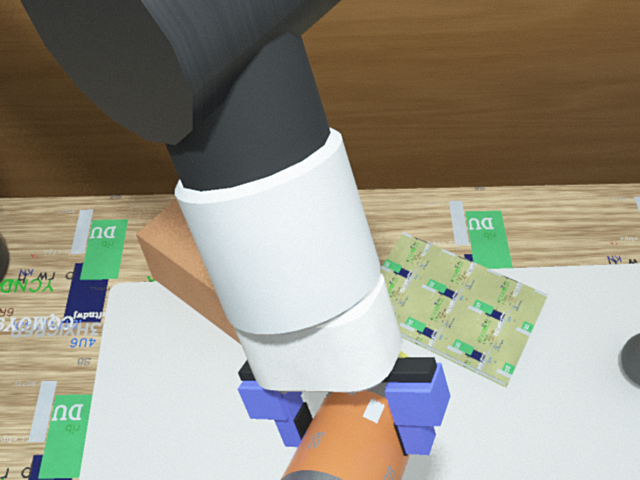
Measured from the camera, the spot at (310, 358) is 30 centimeters away.
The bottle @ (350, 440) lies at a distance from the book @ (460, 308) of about 47 centimeters.
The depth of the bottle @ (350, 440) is 32 centimeters.
